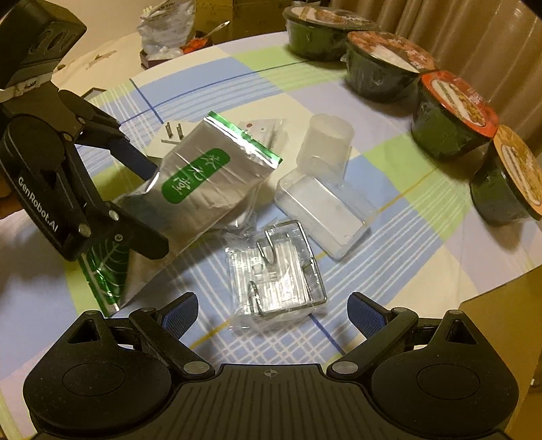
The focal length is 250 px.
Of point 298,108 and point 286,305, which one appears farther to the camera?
point 298,108

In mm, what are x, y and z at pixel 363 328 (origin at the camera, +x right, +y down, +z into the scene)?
(46, 46, 111)

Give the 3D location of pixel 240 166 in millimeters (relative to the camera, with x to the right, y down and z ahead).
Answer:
(-20, -51, 185)

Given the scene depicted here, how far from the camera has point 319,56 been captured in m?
0.359

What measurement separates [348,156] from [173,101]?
23.6 cm

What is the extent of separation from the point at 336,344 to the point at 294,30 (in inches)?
17.70

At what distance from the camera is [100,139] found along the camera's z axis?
0.514 feet

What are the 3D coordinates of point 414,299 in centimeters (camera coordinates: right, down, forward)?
(13.6, 6.2, 20.2)

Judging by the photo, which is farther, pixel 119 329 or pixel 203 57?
pixel 203 57

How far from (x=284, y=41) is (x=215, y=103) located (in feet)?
0.865

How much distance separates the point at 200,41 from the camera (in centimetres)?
77.5

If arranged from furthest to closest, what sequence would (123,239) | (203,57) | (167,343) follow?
(203,57)
(123,239)
(167,343)

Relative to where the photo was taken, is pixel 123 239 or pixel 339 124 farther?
pixel 339 124

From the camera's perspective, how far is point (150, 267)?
0.579ft

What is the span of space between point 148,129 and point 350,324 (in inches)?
11.82

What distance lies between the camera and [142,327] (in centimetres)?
7.3

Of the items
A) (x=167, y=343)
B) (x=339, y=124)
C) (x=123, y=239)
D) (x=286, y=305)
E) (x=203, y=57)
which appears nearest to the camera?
(x=167, y=343)

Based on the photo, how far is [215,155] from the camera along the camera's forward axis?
0.588 ft

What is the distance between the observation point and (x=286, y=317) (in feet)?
0.599

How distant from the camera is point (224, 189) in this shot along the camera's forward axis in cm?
18.1

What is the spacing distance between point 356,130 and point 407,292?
208mm

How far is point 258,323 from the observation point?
0.184 m

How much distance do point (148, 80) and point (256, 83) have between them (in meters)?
0.175
